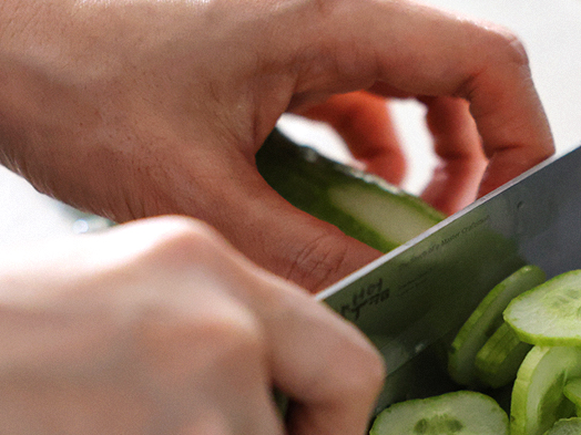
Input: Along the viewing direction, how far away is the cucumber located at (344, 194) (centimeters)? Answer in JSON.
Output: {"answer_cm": 37.9}
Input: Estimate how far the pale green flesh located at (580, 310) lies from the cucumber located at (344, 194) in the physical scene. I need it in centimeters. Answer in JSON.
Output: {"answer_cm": 10.3}
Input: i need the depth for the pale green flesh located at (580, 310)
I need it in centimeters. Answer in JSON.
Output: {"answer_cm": 30.4}
